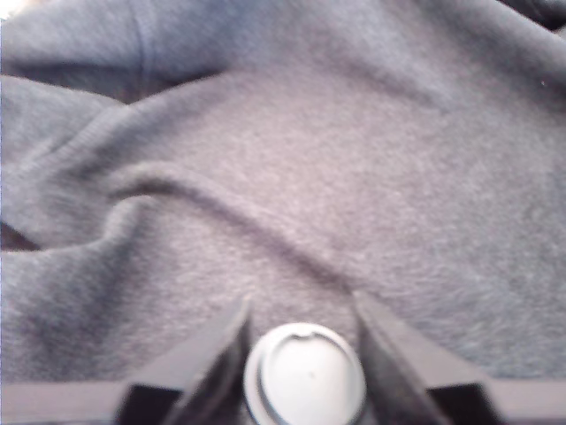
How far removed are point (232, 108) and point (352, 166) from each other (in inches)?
3.46

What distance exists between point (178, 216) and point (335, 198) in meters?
0.077

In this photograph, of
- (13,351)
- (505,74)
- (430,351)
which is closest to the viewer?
(430,351)

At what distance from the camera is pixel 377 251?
17.6cm

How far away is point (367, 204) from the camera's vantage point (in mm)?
195

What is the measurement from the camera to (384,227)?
185 millimetres

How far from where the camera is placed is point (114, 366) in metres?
0.149

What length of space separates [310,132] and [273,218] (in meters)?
0.070

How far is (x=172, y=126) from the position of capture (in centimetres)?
23.4

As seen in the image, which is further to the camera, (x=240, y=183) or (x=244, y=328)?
(x=240, y=183)

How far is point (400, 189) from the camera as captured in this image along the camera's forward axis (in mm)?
200

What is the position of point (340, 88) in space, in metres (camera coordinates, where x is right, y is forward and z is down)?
(0.035, 0.260, -0.079)

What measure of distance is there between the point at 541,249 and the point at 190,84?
8.41 inches

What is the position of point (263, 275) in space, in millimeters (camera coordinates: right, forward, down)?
(-10, 171, 28)

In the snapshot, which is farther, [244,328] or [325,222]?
[325,222]

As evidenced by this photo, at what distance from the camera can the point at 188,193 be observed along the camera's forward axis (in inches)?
7.88

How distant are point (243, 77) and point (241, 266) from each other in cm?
15.1

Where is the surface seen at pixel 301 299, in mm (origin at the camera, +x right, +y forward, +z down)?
(6, 163, 36)

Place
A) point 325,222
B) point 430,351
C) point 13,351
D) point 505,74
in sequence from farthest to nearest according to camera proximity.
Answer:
point 505,74 > point 325,222 > point 13,351 > point 430,351

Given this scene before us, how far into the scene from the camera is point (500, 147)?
21.6 cm

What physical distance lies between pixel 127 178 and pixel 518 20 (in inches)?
9.89

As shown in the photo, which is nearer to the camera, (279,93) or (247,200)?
(247,200)

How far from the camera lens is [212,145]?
0.746 feet
